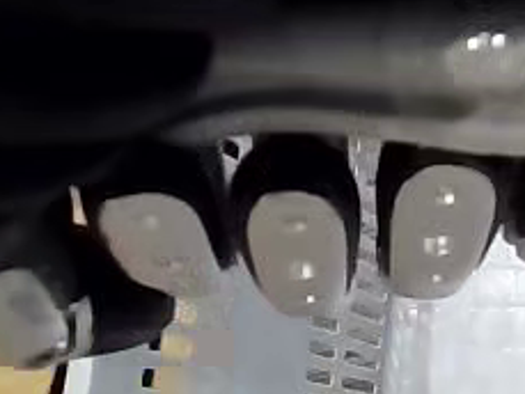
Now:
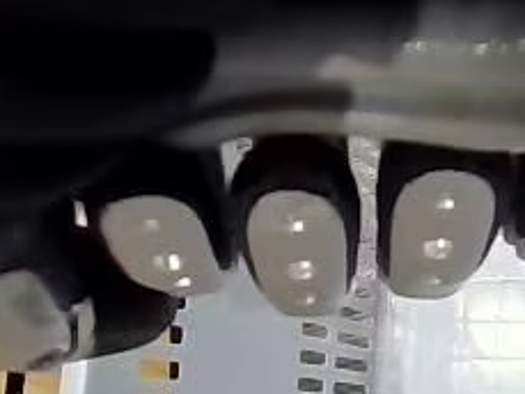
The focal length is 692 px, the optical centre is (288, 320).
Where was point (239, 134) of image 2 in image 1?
on the gripper
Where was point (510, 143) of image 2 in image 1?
on the gripper
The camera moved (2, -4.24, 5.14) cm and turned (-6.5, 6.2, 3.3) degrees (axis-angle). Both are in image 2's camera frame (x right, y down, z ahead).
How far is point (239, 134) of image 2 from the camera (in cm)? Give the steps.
In image 1: it moves with the camera, so can't triangulate
Depth ≈ 6.8 cm
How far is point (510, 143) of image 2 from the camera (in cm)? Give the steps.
In image 1: it moves with the camera, so can't triangulate
Depth ≈ 6.2 cm
